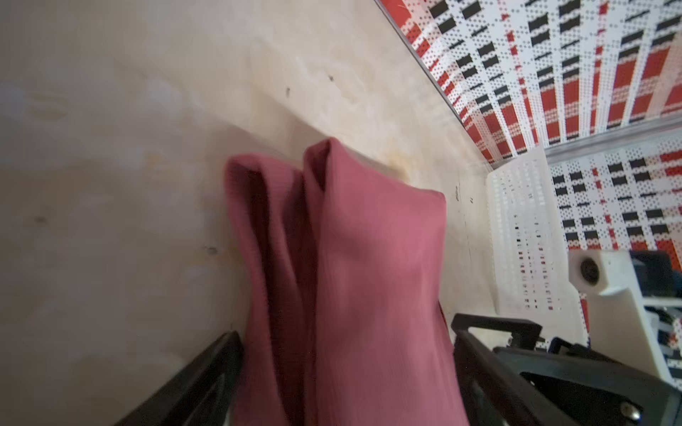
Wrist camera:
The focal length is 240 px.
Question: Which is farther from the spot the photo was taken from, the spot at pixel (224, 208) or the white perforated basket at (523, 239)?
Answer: white perforated basket at (523, 239)

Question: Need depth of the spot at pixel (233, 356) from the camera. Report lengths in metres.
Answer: 0.091

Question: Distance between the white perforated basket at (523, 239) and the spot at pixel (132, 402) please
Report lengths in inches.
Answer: 20.0

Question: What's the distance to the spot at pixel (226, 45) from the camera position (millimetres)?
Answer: 119

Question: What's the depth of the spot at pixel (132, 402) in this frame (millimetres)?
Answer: 75

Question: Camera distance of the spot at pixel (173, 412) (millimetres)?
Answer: 60

